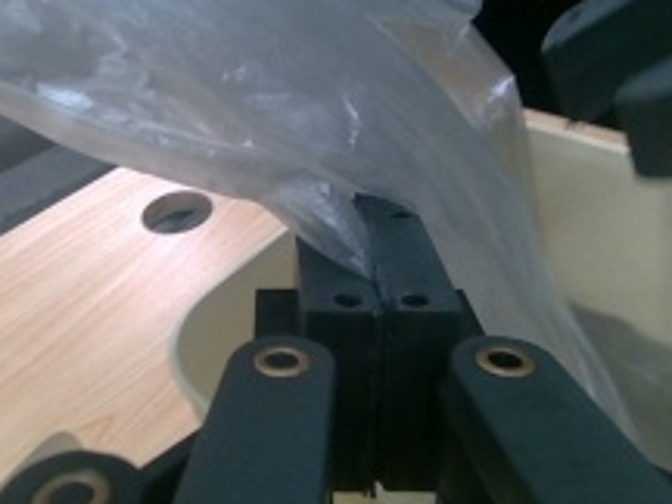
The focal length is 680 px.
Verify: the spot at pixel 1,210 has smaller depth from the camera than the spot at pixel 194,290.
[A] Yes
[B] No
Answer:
B
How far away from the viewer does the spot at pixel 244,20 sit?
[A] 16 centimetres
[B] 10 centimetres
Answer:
B
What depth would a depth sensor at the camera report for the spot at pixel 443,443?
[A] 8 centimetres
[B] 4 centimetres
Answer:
A
